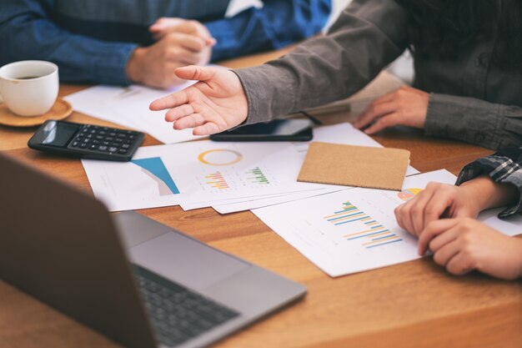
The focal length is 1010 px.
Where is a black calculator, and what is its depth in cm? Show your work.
Position in the image: (86, 141)
Opposite edges: (31, 137), (140, 144)
Apparent size = √((140 - 31)² + (144 - 137)²) = 109 px
Real size ≈ 16.0 cm
Depth = focal length × real size / apparent size = 1010 × 16.0 / 109 = 148.3 cm
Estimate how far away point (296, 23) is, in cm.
192.6
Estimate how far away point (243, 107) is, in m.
1.466
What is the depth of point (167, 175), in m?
1.416
